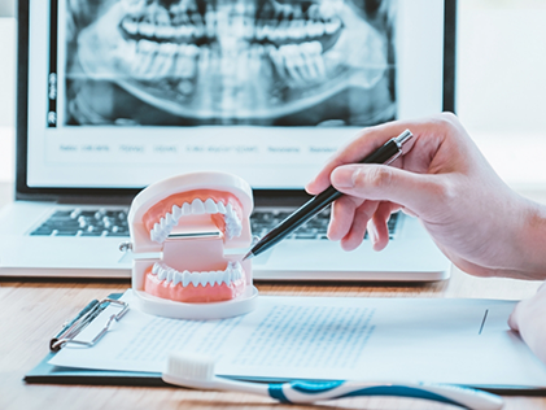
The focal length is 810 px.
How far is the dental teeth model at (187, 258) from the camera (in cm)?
84.1
